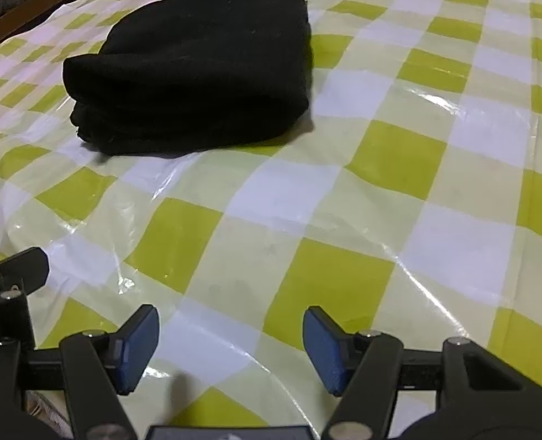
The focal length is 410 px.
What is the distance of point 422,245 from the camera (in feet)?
0.675

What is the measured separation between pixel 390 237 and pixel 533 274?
0.082 metres

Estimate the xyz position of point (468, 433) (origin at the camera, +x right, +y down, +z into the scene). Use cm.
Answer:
(3.3, 3.4, 5.4)

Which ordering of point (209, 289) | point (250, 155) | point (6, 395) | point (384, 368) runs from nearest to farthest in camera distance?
point (6, 395), point (384, 368), point (209, 289), point (250, 155)

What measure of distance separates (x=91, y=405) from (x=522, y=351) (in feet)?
0.588

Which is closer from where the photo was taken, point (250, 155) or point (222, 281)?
point (222, 281)

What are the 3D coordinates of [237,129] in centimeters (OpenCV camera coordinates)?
(-2.3, -6.4, 28.2)

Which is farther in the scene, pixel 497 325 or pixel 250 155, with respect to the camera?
pixel 250 155

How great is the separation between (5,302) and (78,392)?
70 millimetres

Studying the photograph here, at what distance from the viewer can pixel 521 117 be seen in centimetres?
25.6

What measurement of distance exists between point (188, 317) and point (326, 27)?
0.320 m

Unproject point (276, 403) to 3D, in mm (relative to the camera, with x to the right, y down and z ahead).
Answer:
(4, 84, 174)

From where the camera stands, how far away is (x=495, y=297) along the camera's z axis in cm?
17.5

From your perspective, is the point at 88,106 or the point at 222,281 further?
the point at 88,106

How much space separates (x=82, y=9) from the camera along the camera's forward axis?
0.703m

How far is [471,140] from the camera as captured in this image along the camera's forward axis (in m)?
0.250

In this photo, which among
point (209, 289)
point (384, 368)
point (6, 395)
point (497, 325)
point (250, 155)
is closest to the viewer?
point (6, 395)

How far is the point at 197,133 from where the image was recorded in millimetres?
290

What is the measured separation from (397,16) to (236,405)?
39.8 cm

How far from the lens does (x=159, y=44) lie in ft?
1.076

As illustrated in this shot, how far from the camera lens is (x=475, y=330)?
16.9 centimetres

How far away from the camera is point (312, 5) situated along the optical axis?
42.8 centimetres

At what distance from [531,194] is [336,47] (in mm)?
223
